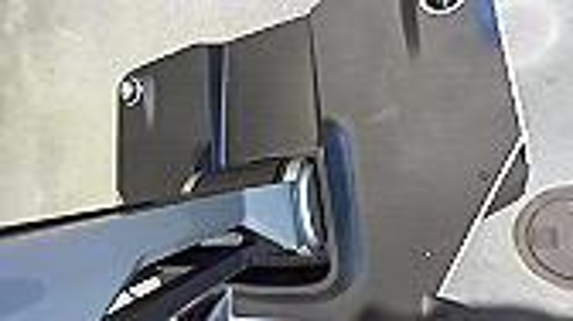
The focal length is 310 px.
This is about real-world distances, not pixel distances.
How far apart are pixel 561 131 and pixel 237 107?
58.5 cm

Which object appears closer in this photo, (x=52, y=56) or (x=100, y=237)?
(x=100, y=237)

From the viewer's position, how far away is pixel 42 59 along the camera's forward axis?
3.638 ft

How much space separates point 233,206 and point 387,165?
212 millimetres

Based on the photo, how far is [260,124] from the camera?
1.671 ft

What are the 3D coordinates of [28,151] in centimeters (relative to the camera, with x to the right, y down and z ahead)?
(-96.5, -3.2, 115.5)

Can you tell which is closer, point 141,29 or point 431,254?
point 431,254

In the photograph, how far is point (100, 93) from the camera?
1.00 meters

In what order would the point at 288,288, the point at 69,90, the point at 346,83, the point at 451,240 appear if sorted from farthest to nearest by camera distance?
the point at 69,90 → the point at 346,83 → the point at 288,288 → the point at 451,240

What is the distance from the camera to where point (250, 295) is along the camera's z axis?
42.4cm

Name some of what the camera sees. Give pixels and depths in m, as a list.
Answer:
- round floor cover (550, 237): 0.530 m

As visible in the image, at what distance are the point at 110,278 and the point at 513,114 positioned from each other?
0.40 meters

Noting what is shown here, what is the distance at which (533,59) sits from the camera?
1.855 ft

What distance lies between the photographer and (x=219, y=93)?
21.46 inches

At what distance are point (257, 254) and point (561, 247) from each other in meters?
0.54

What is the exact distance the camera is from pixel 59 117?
1082mm

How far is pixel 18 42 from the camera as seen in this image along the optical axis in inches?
45.75

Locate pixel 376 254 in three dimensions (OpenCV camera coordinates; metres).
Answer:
(0.110, 0.114, 0.374)
